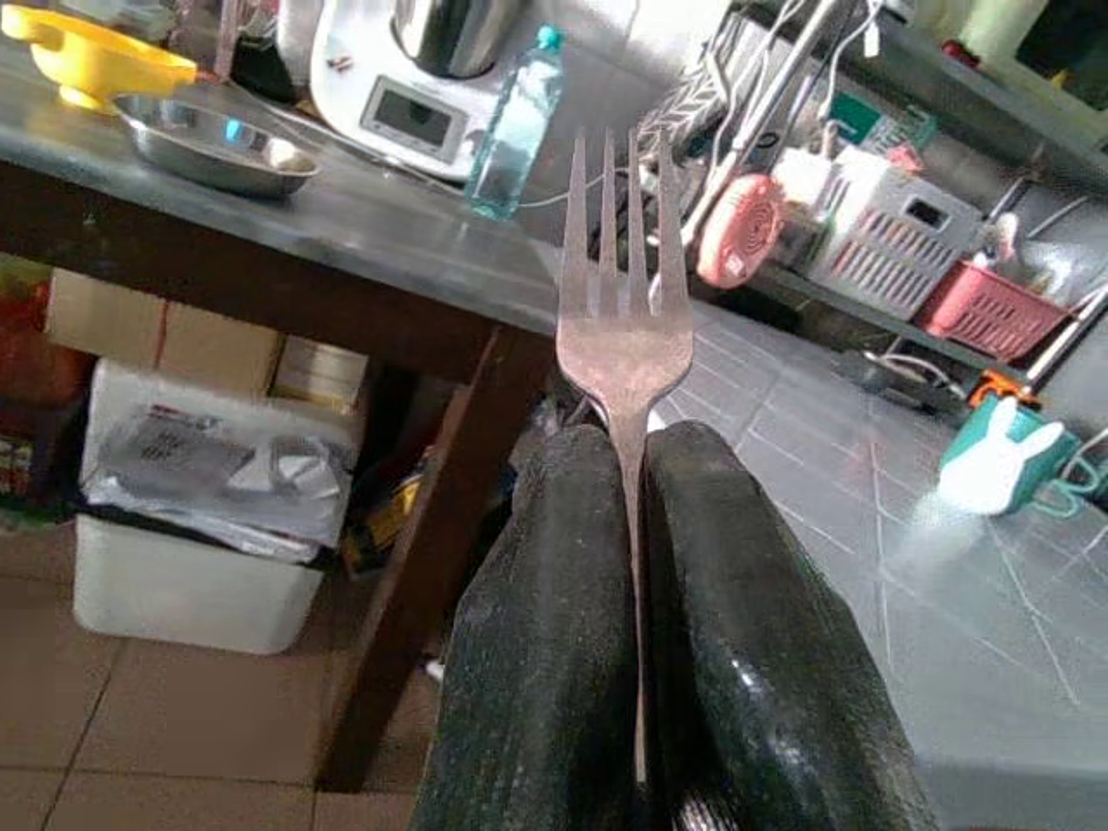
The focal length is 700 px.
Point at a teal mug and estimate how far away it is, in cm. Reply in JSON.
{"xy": [1006, 457], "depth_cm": 60.5}
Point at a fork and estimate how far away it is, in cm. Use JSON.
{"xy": [625, 345], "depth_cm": 12.2}
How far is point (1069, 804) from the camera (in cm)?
30.2
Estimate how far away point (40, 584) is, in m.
1.02
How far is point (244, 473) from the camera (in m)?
0.98
